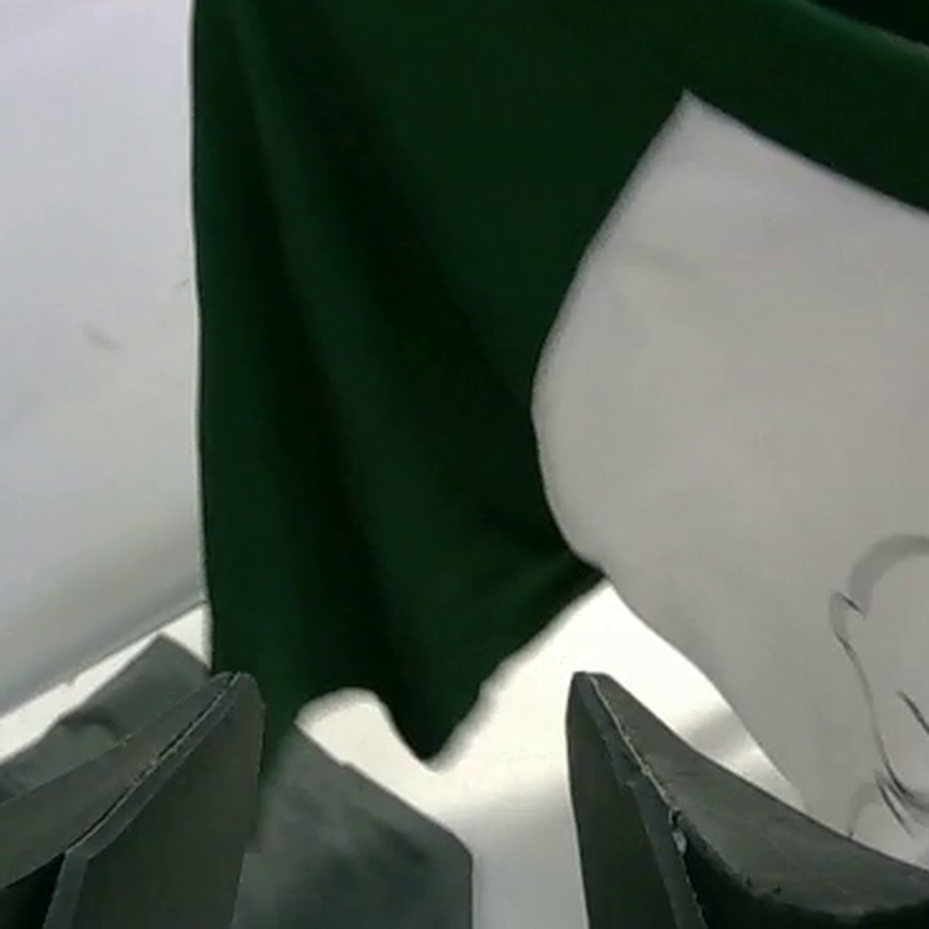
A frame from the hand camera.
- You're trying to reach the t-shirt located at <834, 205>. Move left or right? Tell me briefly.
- The t-shirt located at <834, 205>? right.
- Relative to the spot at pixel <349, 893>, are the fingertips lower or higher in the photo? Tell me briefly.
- The fingertips are higher in the photo.
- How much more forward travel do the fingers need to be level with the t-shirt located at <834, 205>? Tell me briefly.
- About 8.8 cm.
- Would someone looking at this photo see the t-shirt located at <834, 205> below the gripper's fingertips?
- No.
